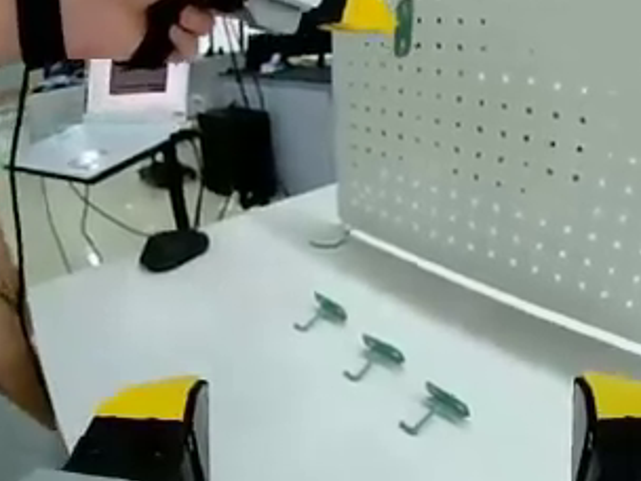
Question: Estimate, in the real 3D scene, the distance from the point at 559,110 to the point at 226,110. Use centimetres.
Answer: 260.4cm

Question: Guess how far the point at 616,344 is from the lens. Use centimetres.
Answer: 34.7cm

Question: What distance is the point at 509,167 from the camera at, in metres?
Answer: 0.385m

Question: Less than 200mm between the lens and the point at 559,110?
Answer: no

